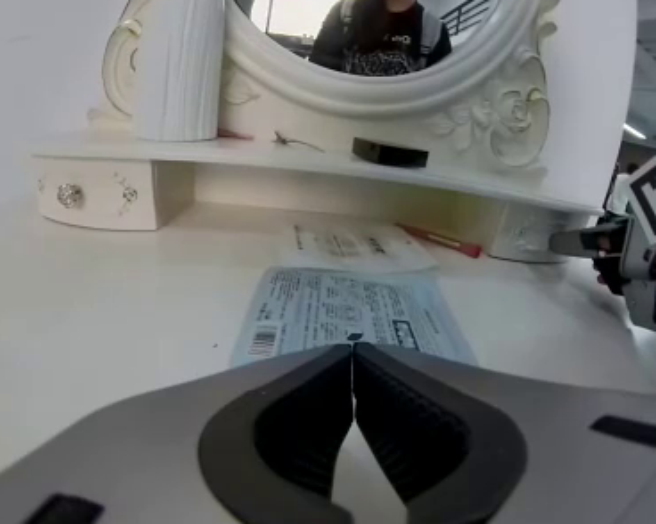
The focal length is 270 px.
Along the viewing direction, how far away is point (264, 339)?
15.9 cm
How far is point (163, 31) away from point (396, 120)?
28.3 cm
Compute the depth of point (163, 31) in camera coordinates.
17.1 cm
how far is it point (346, 125) to point (300, 236)
15.6 cm
